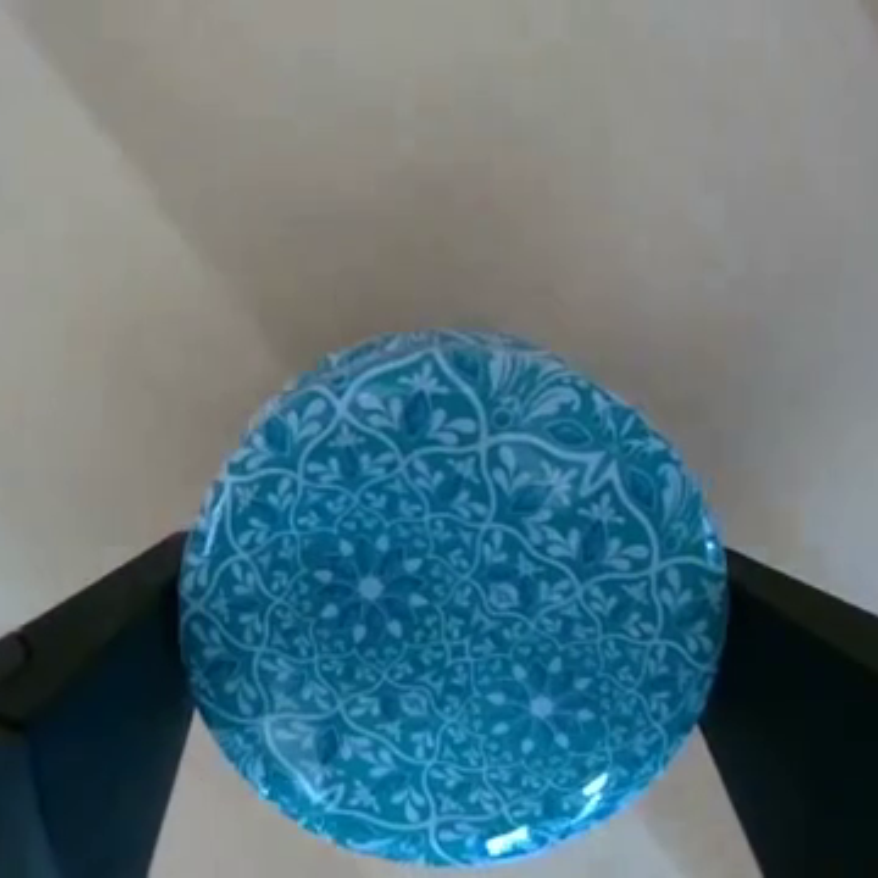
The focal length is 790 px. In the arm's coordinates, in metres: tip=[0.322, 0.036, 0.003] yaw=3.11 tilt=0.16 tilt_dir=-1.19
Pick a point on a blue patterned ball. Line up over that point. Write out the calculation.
Blue patterned ball: at (447, 598)
Spot straight below the gripper: (448, 569)
Gap right in the picture ≈ -0.001 m
Gap up in the picture ≈ 0.006 m (measured in the arm's xy plane; from this camera angle, the point appears below the landing spot)
Picture right, in the arm's axes = (cos(yaw), sin(yaw)) = (cos(3.11), sin(3.11)) = (-1.000, 0.032)
Picture up, in the arm's axes = (-sin(yaw), cos(yaw)) = (-0.032, -1.000)
Move = gap right × picture right + gap up × picture up = -0.001 × (-1.000, 0.032) + 0.006 × (-0.032, -1.000) = (0.001, -0.006) m
Target = tip + move = (0.322, 0.036) + (0.001, -0.006) = (0.323, 0.030) m
Distance to move = √(0.001² + (-0.006)²) = 0.006 m
Lined up before the move (within 0.02 m)? 0.006 < 0.02, so yes
